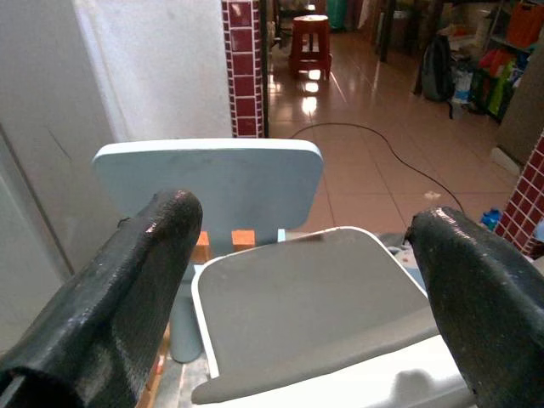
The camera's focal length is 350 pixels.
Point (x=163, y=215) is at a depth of 8.0 centimeters.
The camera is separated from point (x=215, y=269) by 63.3 centimeters.
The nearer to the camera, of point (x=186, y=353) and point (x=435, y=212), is point (x=435, y=212).
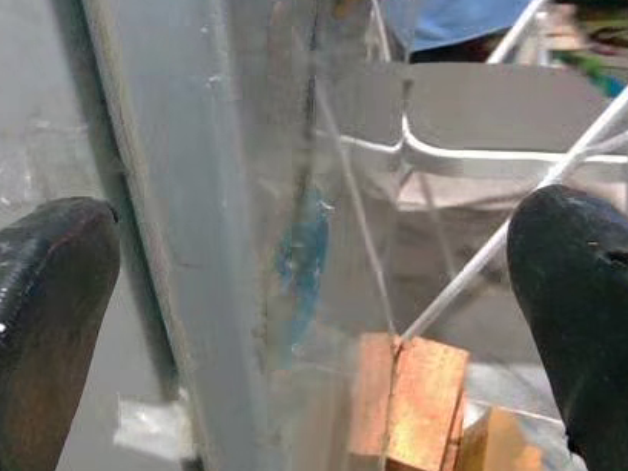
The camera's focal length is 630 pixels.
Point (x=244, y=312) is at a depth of 23.3 centimeters.
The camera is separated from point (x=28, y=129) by 17.3 centimeters.
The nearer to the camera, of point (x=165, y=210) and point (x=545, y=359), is point (x=545, y=359).
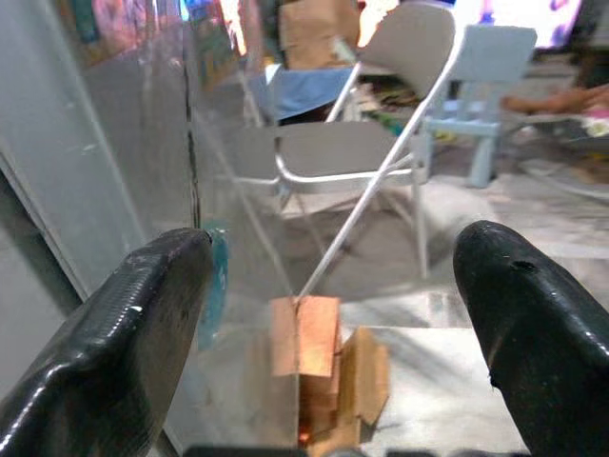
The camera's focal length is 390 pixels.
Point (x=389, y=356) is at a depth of 99.3 centimeters.
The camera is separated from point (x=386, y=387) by 91.9 centimeters.
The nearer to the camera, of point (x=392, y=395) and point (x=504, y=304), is point (x=504, y=304).
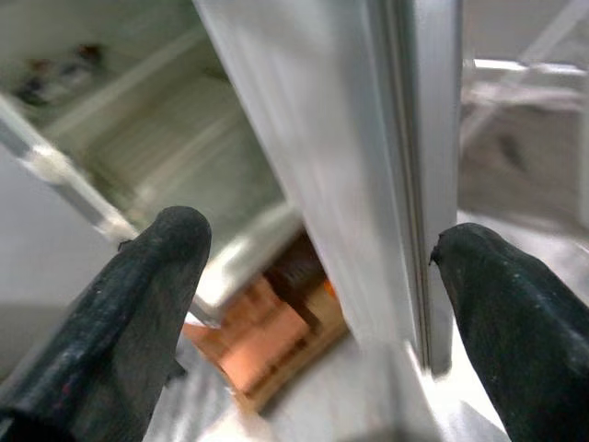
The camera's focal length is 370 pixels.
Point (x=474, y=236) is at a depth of 8.9 centimeters.
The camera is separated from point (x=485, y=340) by 7.7 centimeters.
